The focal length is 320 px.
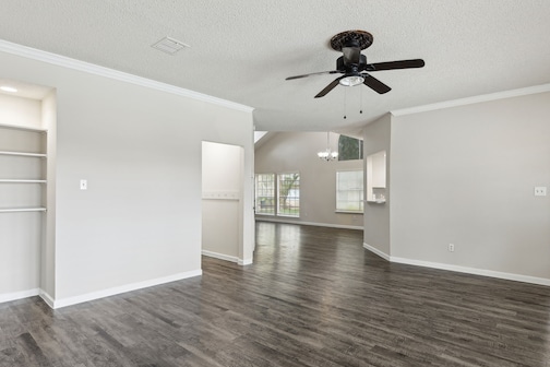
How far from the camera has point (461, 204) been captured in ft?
16.0

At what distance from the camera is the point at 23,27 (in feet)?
9.09

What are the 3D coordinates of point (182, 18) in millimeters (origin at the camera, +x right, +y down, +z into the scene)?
(-742, -1334, 2595)

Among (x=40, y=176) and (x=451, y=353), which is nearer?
(x=451, y=353)

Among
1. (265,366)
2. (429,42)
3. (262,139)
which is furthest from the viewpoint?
(262,139)

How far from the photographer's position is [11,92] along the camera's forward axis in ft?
11.9

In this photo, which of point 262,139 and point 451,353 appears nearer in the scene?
point 451,353

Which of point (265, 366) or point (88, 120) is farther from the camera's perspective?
point (88, 120)

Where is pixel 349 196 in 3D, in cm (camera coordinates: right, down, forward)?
(251, 42, 1059)

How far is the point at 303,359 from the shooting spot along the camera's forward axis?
2313 millimetres

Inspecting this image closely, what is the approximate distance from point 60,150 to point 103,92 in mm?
815

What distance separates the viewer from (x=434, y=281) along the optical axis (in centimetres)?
435

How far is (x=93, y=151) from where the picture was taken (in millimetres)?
3642

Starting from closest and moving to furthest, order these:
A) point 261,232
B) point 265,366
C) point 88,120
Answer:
point 265,366 → point 88,120 → point 261,232

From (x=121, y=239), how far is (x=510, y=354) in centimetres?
399

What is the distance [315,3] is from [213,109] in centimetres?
277

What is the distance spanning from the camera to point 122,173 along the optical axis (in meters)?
3.87

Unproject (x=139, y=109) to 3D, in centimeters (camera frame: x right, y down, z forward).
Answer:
(-170, -92, 402)

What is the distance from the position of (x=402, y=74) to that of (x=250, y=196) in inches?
118

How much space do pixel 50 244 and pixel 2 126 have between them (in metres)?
1.35

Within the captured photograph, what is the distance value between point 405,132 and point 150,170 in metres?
4.16

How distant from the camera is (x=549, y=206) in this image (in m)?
4.18

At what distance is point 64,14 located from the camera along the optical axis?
2560mm
